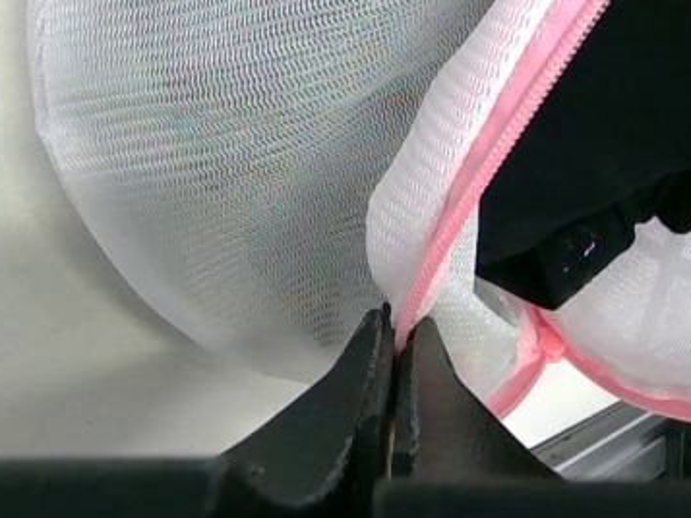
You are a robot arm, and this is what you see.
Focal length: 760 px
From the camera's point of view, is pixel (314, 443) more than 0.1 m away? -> no
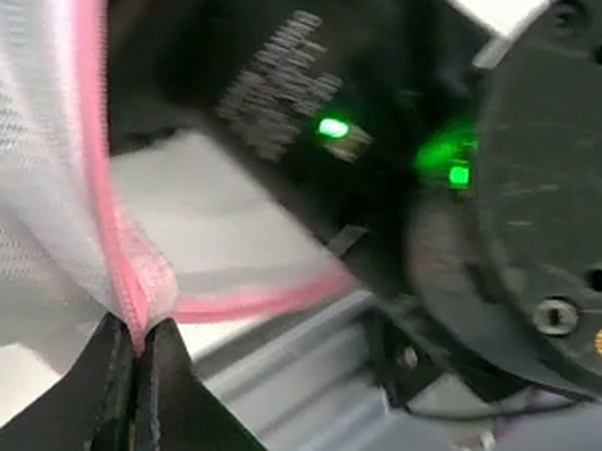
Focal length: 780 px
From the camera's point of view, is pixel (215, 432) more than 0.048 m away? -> yes
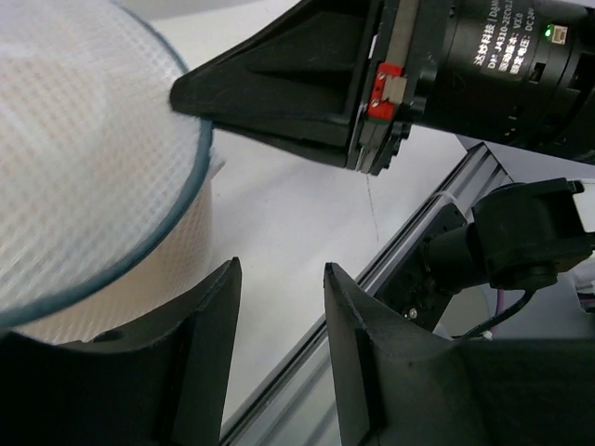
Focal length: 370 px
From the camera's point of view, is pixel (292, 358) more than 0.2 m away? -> yes
